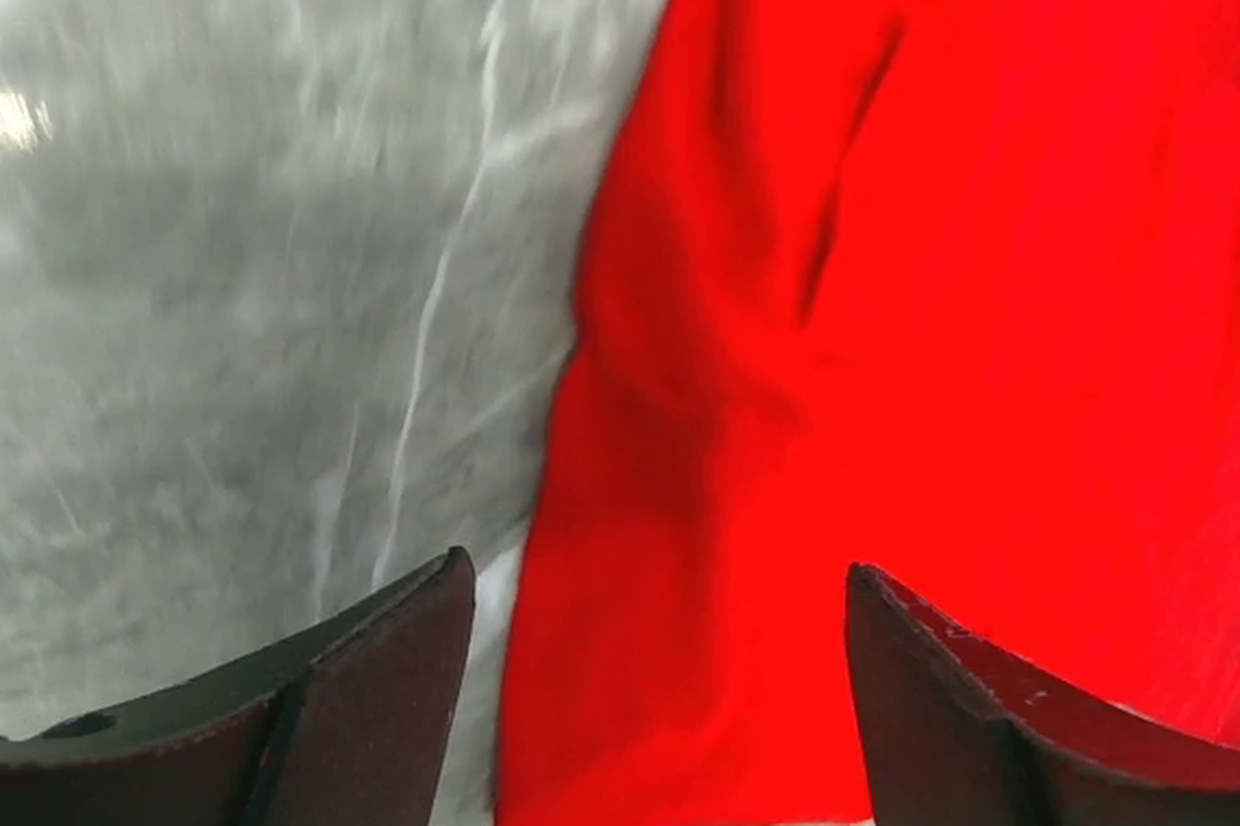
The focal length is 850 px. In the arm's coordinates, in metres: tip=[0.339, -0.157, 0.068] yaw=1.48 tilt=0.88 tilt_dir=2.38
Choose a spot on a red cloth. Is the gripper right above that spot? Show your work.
Red cloth: pixel (980, 272)
Where the gripper would land: (516, 507)
Gap right in the image ~ 0.149 m
Gap up in the image ~ 0.054 m
Image right, in the arm's axes = (cos(yaw), sin(yaw)) = (cos(1.48), sin(1.48)) = (0.091, 0.996)
Image up, in the arm's axes = (-sin(yaw), cos(yaw)) = (-0.996, 0.091)
Move = gap right * image right + gap up * image up = 0.149 * (0.091, 0.996) + 0.054 * (-0.996, 0.091) = (-0.040, 0.153) m
New position = tip + move = (0.339, -0.157) + (-0.040, 0.153) = (0.299, -0.004) m
Distance to move = sqrt((-0.040)**2 + 0.153**2) = 0.158 m
Lined up (within 0.02 m)? 0.158 >= 0.02, so no
